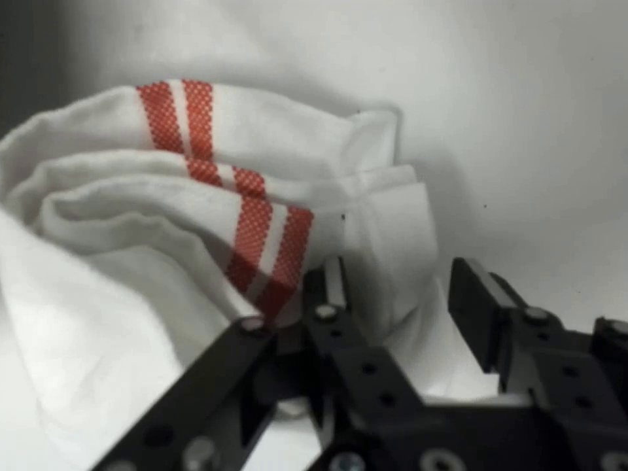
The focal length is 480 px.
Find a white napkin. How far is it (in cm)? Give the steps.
Position in the image: (180, 190)
Edge pixels: (6, 299), (428, 203)
Span in pixels = √((428 - 6)² + (299 - 203)²) = 433 px
Real span ≈ 13.9 cm
Depth = focal length · real span / span in pixels = 480 · 13.9 / 433 = 15.4 cm
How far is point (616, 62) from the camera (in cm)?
16.8
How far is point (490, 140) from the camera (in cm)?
17.8
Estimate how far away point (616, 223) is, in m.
0.191
